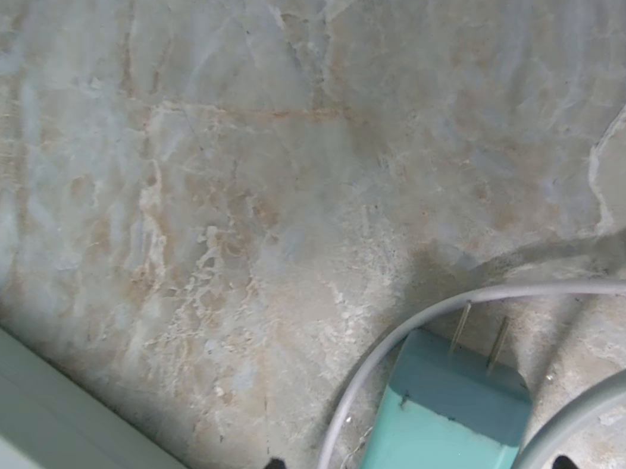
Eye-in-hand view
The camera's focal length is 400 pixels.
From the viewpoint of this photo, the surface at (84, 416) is 169 mm away.
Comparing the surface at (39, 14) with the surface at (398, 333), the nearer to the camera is the surface at (398, 333).
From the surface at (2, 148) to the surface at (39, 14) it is 50 mm.
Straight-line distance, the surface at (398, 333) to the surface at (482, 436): 42 mm.
